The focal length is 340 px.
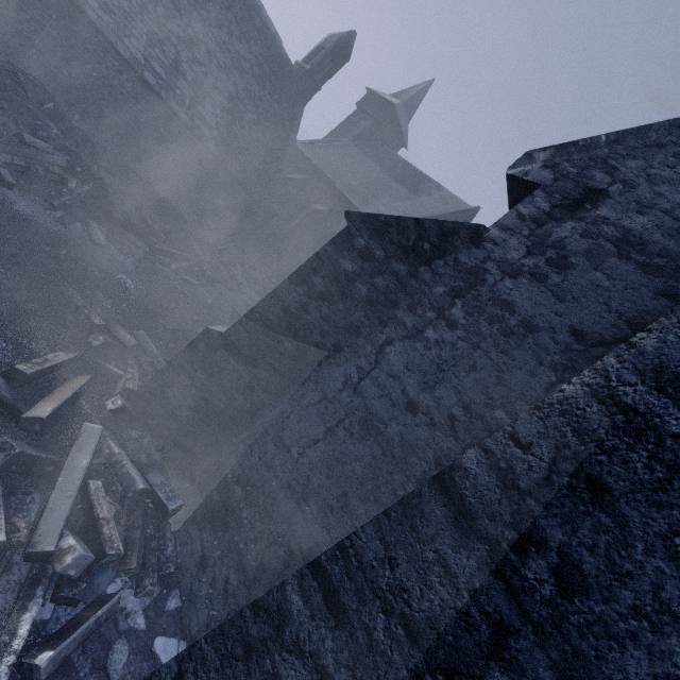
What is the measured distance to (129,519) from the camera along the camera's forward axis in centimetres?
427

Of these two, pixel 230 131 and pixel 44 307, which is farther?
pixel 230 131

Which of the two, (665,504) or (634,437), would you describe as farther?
(634,437)

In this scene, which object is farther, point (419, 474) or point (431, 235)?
point (431, 235)

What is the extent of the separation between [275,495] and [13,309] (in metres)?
4.53

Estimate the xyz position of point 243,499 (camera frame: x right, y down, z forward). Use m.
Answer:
(-1.27, 2.12, 4.50)

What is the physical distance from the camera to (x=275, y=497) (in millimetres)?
4309

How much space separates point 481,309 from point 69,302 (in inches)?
250

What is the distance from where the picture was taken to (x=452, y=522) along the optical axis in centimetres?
120

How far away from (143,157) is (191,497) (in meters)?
15.0

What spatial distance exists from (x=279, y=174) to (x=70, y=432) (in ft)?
58.9

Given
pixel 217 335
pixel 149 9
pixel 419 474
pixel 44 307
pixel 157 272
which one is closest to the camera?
pixel 419 474

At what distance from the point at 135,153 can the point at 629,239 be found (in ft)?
55.6

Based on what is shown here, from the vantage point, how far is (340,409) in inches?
173

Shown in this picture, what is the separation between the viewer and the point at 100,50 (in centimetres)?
1160

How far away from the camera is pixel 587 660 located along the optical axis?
3.08ft

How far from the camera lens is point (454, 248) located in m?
4.43

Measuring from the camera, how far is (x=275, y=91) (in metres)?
18.6

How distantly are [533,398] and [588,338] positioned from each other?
82 centimetres

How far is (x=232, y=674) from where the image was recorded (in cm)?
134

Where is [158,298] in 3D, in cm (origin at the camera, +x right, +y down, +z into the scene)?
(-459, -106, 861)

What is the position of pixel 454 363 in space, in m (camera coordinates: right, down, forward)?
(1.33, 0.28, 3.95)

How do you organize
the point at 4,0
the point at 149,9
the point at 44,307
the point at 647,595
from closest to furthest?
the point at 647,595
the point at 44,307
the point at 4,0
the point at 149,9
